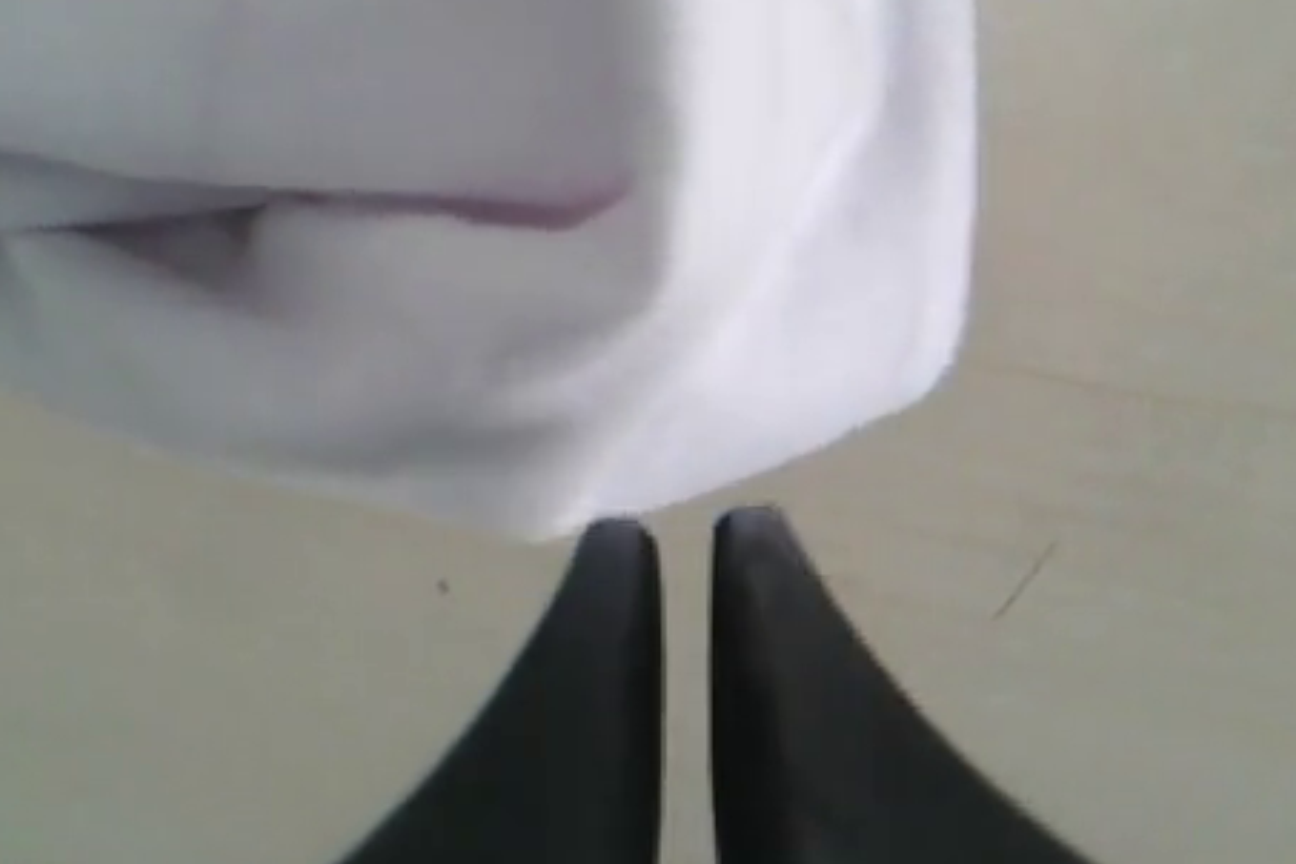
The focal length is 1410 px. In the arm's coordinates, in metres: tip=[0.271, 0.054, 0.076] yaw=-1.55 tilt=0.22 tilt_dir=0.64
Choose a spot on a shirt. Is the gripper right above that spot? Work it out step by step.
Shirt: at (484, 187)
Spot straight below the gripper: (735, 393)
Offset right in the image ≈ -0.033 m
Offset up in the image ≈ 0.027 m
Image right, in the arm's axes = (cos(yaw), sin(yaw)) = (cos(-1.55), sin(-1.55)) = (0.021, -1.000)
Image up, in the arm's axes = (-sin(yaw), cos(yaw)) = (1.000, 0.021)
Move = offset right × image right + offset up × image up = -0.033 × (0.021, -1.000) + 0.027 × (1.000, 0.021) = (0.026, 0.034) m
New position = tip + move = (0.271, 0.054) + (0.026, 0.034) = (0.297, 0.088) m
Distance to move = √(0.026² + 0.034²) = 0.043 m
Lined up (within 0.02 m)? 0.043 ≥ 0.02, so no
